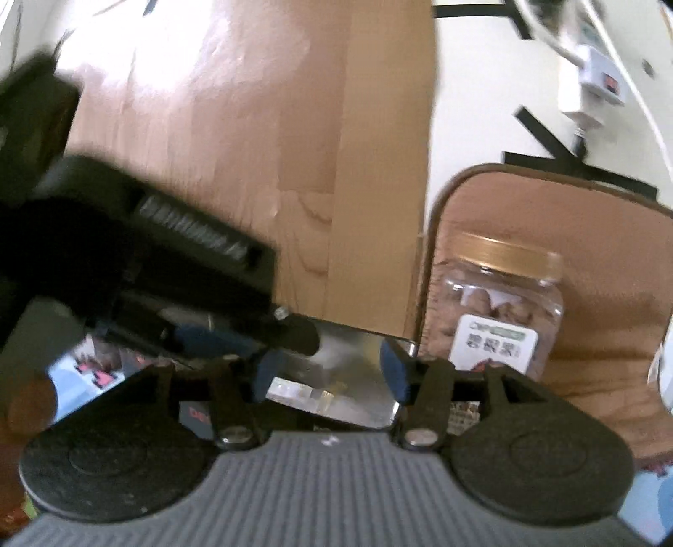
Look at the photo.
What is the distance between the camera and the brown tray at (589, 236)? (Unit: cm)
Around 23 cm.
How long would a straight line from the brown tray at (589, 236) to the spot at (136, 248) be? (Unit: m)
Around 0.35 m.
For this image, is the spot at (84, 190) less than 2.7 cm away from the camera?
no
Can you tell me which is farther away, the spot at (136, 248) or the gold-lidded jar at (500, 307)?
The gold-lidded jar at (500, 307), by depth.
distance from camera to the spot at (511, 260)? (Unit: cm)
The depth is 18 cm.
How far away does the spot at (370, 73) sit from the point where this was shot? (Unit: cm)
Depth: 26 cm.
